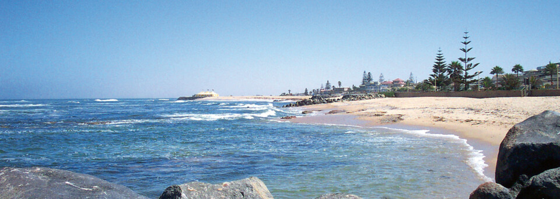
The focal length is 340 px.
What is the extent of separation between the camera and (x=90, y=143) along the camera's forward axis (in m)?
13.3

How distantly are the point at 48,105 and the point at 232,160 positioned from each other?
69.4 meters

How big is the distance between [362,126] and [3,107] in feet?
183

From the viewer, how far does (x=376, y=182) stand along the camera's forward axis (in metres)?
6.52

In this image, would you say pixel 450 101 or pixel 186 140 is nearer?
pixel 186 140

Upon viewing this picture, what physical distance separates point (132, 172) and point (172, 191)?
558 cm

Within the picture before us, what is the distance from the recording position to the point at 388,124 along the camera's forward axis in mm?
17656

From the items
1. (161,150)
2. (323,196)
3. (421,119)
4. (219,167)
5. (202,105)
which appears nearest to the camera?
(323,196)

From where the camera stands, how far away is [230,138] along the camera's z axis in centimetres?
1421

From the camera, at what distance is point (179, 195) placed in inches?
119

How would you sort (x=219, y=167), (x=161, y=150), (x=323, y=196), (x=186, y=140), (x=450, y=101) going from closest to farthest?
(x=323, y=196)
(x=219, y=167)
(x=161, y=150)
(x=186, y=140)
(x=450, y=101)

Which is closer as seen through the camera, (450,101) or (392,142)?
(392,142)

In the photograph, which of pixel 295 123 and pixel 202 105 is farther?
pixel 202 105

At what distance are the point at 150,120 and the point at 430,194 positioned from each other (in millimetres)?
23583

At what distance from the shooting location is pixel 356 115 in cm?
2350

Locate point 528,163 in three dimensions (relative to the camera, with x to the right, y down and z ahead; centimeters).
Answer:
(315, 81, 434)

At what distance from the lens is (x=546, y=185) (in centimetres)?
364

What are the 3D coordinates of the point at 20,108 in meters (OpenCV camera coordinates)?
(-37.08, 1.25, 48.81)

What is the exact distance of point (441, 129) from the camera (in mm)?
14172

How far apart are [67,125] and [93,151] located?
11810 millimetres

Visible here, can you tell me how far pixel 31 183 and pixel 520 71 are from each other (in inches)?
3076

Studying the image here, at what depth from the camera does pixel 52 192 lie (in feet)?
9.54

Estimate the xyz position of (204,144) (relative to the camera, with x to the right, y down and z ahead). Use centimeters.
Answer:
(-278, 165, 1260)
